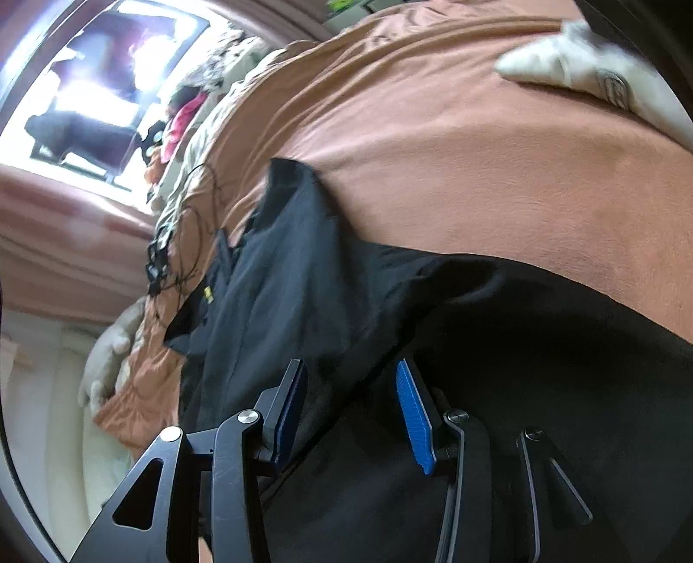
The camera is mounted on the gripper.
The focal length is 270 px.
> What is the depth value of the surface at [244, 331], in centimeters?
24 centimeters
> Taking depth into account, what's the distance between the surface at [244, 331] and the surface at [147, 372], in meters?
0.61 meters
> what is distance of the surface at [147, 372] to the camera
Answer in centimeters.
58 centimeters
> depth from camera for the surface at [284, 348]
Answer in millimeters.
180 millimeters
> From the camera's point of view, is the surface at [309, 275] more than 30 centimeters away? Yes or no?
no
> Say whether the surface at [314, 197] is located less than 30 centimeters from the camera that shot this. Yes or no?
yes
